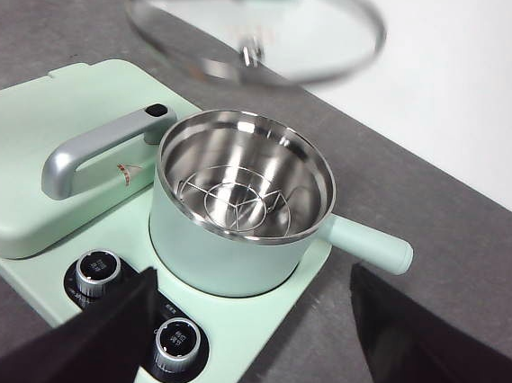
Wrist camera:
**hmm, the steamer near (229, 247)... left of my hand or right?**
left

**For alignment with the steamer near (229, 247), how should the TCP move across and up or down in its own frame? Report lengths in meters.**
left 0.018 meters, then down 0.082 meters

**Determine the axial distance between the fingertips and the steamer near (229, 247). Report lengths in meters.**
approx. 0.159 meters

